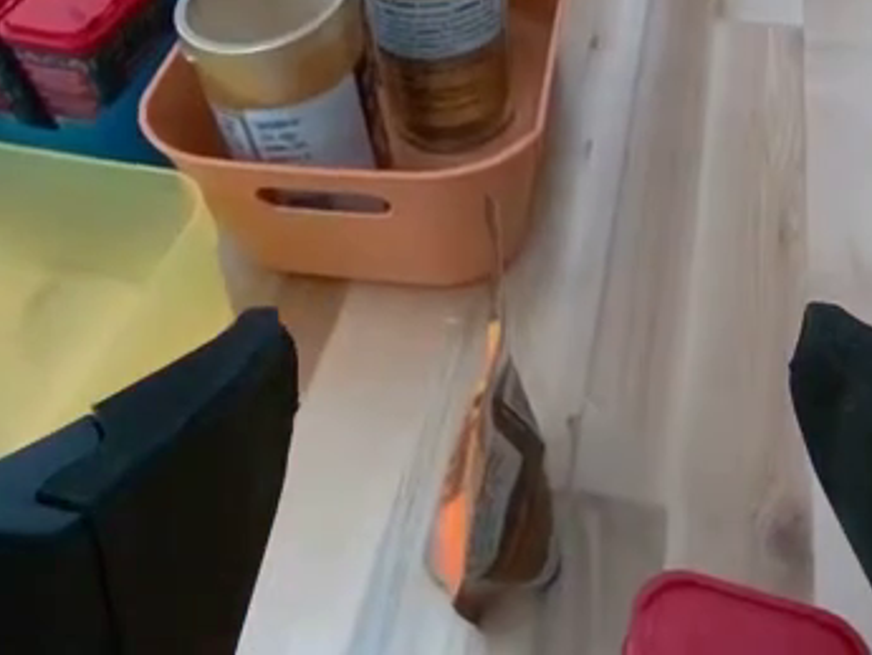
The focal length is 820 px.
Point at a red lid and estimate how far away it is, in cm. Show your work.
Position in the image: (703, 615)
Opposite edges: (635, 613), (827, 613)
Apparent size = 827 - 635 = 192 px
True size: about 3.9 cm
Depth = focal length * true size / apparent size = 820 * 3.9 / 192 = 16.7 cm
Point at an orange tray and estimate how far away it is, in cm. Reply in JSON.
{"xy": [418, 241], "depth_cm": 29.4}
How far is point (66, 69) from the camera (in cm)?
33.4
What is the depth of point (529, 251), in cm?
33.8
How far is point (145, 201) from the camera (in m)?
0.300
